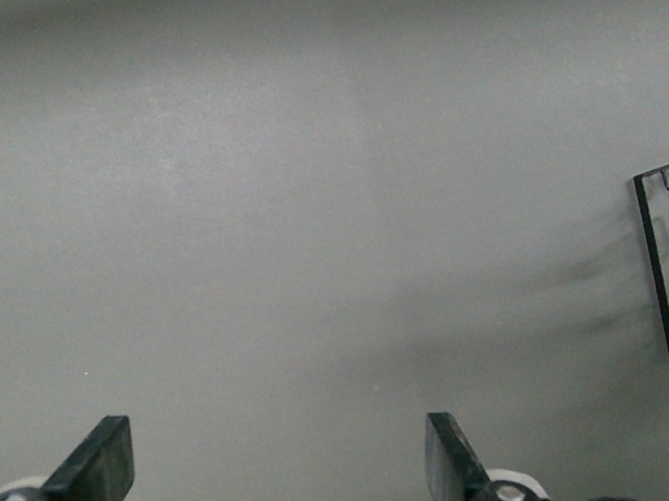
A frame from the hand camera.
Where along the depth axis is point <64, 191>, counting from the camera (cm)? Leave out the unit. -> 53.4
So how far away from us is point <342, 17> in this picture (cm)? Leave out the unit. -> 53.2
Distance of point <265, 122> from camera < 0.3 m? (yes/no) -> No
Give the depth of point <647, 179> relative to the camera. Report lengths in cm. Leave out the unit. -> 56.7
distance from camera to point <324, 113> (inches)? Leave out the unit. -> 21.3
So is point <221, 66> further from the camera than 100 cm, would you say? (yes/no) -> No
